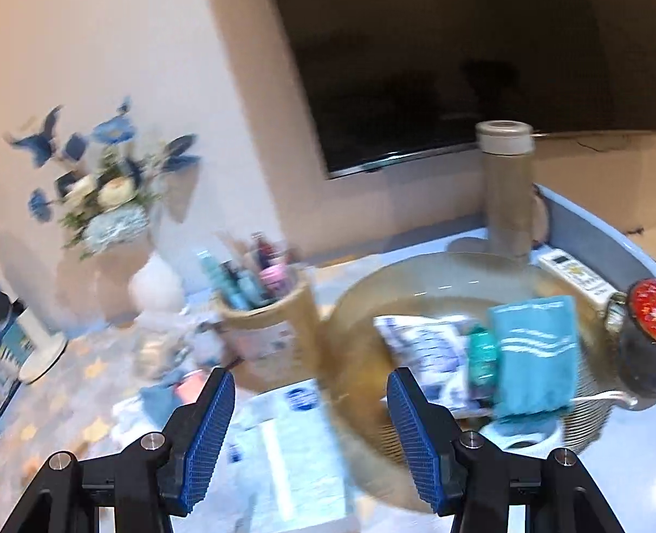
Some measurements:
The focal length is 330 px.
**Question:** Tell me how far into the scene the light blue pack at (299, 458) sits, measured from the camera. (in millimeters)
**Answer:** That's 211 millimeters.

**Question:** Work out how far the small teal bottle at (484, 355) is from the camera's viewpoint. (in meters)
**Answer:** That's 0.249 meters.

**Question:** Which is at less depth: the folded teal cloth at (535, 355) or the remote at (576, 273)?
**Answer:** The folded teal cloth is nearer.

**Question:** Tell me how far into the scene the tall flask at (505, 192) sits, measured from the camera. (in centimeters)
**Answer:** Roughly 37.0 centimeters from the viewpoint.

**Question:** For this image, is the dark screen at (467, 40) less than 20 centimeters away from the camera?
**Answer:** No.

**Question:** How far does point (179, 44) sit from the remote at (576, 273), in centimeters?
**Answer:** Close to 64.4 centimeters.

